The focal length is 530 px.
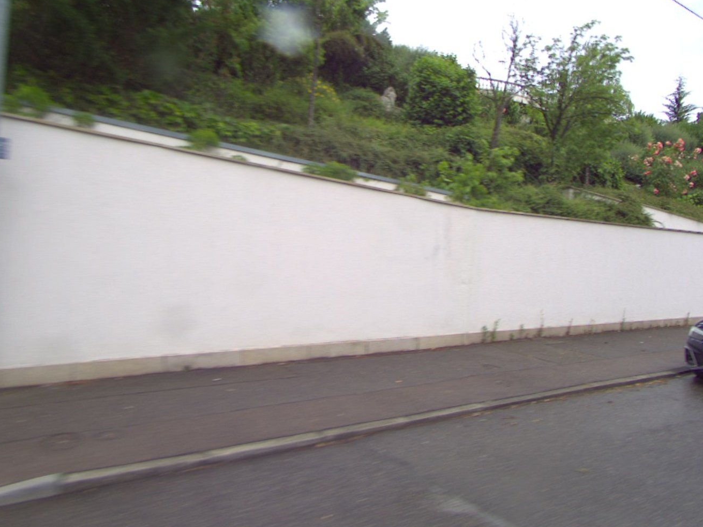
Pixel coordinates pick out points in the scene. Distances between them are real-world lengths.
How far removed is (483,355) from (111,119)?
657 cm

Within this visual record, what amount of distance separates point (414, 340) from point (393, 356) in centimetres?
54

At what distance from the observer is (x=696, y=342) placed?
7.22 meters

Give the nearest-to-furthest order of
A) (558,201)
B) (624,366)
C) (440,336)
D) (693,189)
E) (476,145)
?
(624,366), (440,336), (558,201), (476,145), (693,189)

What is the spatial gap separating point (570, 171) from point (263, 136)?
9.95 m

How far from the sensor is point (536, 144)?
575 inches

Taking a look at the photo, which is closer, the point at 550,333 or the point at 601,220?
the point at 550,333

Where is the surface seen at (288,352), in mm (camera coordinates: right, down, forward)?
(-866, 1180, 7224)

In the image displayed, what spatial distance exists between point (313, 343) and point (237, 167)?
256cm

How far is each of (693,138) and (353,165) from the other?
28683mm

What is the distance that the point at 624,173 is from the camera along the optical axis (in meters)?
20.8

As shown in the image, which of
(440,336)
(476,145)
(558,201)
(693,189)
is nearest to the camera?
(440,336)

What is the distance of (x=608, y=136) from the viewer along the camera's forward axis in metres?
12.3

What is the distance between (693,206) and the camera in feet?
60.0

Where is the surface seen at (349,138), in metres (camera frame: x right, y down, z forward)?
(-0.04, -2.27, 10.00)

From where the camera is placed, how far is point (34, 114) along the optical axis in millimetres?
6171

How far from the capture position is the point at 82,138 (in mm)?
5757

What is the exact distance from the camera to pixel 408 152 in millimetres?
10692

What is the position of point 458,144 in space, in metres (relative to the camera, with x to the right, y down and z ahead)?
(2.49, -2.68, 12.46)

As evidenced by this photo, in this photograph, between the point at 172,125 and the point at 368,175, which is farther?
the point at 368,175

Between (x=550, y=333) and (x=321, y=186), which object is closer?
(x=321, y=186)

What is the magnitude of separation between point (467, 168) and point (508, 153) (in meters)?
0.97

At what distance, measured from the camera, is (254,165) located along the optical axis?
6.88m
